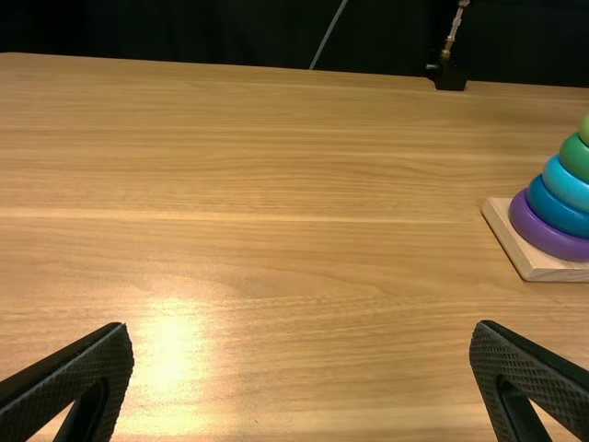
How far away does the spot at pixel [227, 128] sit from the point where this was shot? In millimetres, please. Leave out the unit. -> 420
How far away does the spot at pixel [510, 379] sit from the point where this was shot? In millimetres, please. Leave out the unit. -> 68
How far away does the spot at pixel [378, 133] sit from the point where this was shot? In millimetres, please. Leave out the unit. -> 441
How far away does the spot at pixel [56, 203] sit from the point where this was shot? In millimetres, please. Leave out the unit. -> 305
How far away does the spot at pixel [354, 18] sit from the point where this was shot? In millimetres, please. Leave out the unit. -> 552
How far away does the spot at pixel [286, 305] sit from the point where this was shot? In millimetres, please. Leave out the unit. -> 249
